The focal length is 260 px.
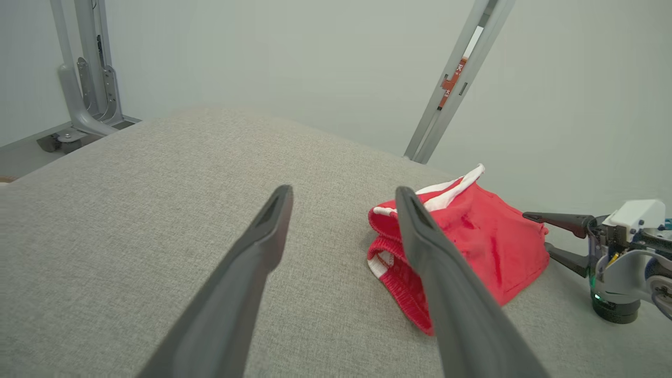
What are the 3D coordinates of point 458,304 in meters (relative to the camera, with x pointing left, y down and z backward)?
(-0.030, 0.030, -0.062)

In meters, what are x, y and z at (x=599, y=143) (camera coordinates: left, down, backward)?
(-0.761, -0.106, -0.705)

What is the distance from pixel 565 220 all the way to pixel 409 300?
253mm

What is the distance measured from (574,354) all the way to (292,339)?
263mm

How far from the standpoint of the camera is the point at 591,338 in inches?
9.56

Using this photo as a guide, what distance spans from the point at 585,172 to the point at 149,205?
3.523ft

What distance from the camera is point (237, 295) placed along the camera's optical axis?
6.3cm

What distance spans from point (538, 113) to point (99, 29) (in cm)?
129.0

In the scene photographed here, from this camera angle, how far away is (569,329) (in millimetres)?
245

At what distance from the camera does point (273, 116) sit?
0.49m

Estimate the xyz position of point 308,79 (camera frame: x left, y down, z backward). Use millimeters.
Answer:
(78, -291, -735)

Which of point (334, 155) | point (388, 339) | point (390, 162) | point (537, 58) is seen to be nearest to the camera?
point (388, 339)

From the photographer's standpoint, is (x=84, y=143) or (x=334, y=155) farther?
(x=84, y=143)

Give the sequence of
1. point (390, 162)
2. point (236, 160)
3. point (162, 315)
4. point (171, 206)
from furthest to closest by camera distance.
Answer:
point (390, 162) > point (236, 160) > point (171, 206) > point (162, 315)

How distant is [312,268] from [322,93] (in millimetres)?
620

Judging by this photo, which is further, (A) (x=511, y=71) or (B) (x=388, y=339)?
(A) (x=511, y=71)

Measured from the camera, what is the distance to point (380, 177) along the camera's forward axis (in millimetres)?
386

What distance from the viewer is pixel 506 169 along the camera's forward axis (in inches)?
30.93

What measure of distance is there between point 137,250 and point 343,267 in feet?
0.57

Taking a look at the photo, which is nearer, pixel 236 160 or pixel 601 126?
pixel 236 160

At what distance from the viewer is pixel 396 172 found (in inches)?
16.33

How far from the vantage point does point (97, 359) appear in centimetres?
14.7

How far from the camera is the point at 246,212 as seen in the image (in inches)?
10.24
